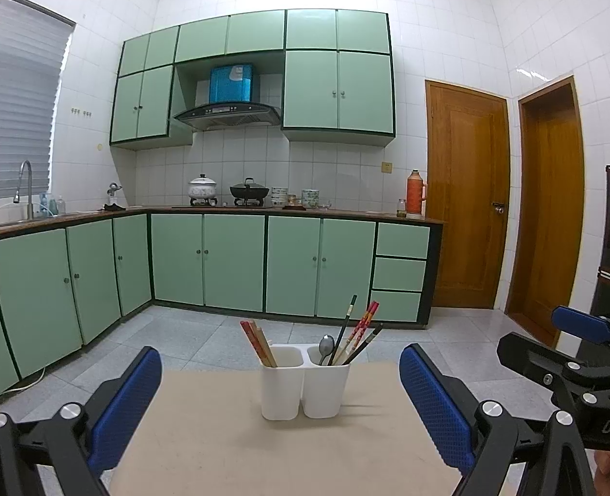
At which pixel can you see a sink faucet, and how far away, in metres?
(30,205), 1.226 metres

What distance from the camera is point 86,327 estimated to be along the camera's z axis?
1.34m

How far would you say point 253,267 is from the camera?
2.05 metres

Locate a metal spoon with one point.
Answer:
(325, 349)

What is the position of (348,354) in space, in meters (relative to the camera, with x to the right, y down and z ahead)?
(0.076, 0.179, 0.476)

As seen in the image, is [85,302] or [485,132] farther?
[485,132]

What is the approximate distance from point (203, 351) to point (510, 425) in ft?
5.71

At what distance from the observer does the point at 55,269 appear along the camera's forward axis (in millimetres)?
1113

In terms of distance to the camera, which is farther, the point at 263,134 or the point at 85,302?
the point at 263,134

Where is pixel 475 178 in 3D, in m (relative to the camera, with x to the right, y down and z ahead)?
(1.535, -0.630, 2.303)

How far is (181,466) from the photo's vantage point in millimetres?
321

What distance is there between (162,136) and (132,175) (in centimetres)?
71.3

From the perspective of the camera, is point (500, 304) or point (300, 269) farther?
point (500, 304)

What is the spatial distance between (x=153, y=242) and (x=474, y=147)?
2.85 m

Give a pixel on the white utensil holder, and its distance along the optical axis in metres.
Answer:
(305, 380), 0.454 metres

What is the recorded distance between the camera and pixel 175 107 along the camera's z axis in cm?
207.3

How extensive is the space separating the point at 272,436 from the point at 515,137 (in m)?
3.01

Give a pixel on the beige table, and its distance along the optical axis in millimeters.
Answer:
(281, 475), 337 millimeters

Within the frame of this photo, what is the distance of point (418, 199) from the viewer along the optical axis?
6.704ft

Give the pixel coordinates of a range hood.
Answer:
(228, 114)

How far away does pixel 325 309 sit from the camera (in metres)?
2.05

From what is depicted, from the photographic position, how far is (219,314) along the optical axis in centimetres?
213.4
